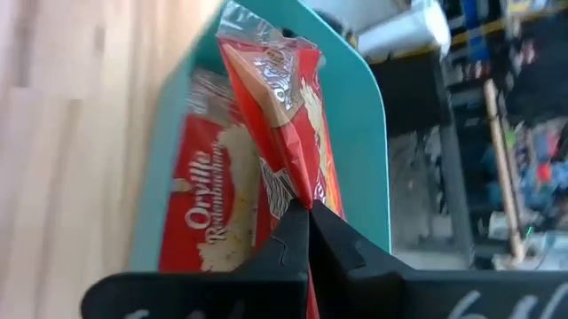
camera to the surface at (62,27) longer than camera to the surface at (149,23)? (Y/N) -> N
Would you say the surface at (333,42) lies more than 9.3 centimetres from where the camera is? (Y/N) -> Y
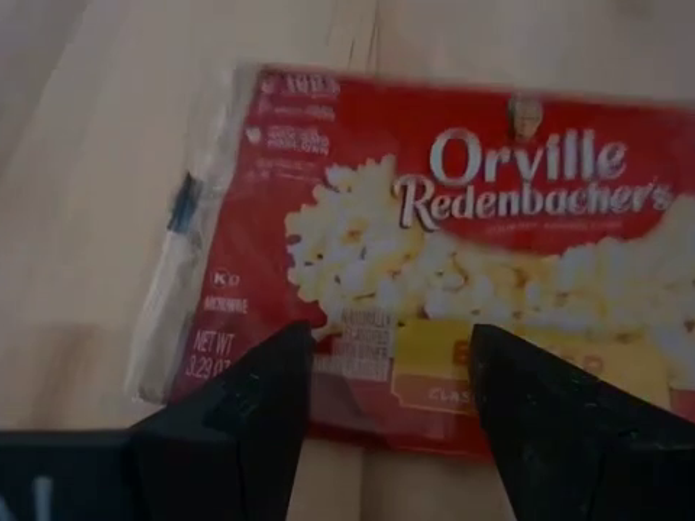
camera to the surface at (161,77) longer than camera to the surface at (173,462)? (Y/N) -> Y
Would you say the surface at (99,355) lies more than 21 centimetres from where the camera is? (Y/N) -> N
